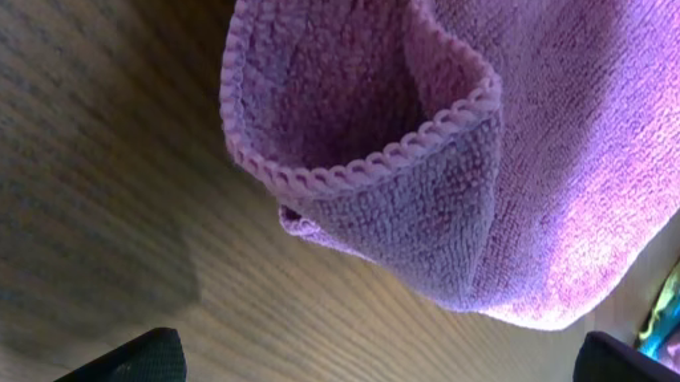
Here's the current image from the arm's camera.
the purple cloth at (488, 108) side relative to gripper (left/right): right
